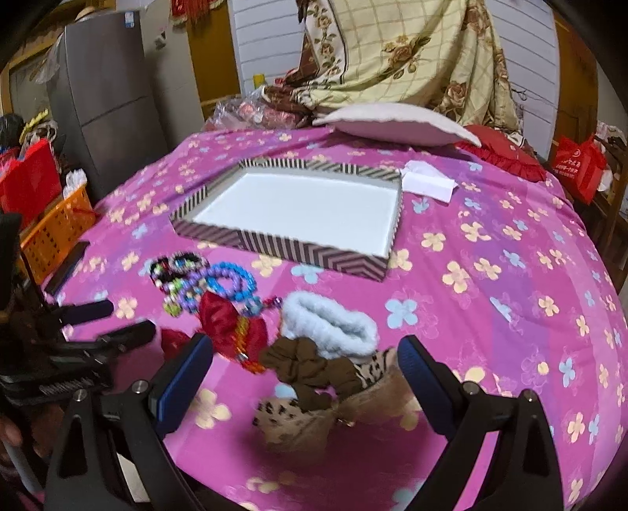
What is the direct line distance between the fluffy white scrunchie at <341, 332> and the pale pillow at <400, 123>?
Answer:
53.9cm.
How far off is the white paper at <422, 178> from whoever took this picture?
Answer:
39.5cm.
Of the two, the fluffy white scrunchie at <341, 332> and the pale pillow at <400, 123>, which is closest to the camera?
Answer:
The fluffy white scrunchie.
